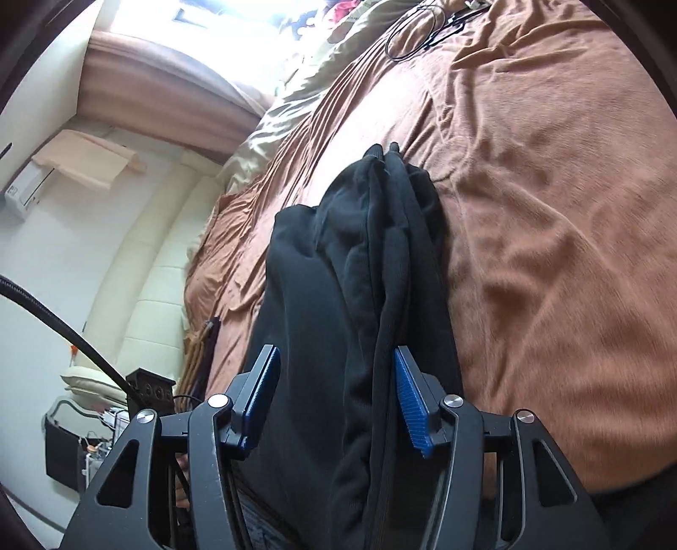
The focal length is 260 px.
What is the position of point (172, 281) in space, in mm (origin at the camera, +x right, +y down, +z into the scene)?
(-922, -44, 1332)

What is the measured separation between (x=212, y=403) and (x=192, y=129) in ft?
6.633

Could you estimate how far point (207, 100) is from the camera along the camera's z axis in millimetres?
1260

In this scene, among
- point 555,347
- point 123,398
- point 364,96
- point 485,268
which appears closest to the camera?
point 555,347

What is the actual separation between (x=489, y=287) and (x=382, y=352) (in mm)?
79

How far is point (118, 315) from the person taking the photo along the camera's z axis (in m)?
1.133

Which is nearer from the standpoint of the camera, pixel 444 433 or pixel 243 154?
pixel 444 433

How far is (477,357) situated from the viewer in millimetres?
141

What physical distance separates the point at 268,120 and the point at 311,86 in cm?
29.9

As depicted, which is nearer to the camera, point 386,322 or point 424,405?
point 424,405

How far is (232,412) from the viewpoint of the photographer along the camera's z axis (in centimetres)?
7.9

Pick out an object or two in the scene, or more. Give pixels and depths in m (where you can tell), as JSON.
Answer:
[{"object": "coiled black cable", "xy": [417, 30]}, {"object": "olive pillow", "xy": [270, 126], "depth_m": 1.045}]

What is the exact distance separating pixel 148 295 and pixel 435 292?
155.7 cm

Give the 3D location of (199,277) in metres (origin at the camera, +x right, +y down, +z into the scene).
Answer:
(-0.561, -0.046, 1.012)

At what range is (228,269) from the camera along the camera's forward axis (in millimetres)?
946

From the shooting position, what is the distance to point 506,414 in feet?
0.375

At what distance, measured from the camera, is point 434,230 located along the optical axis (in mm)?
189

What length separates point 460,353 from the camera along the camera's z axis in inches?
5.95
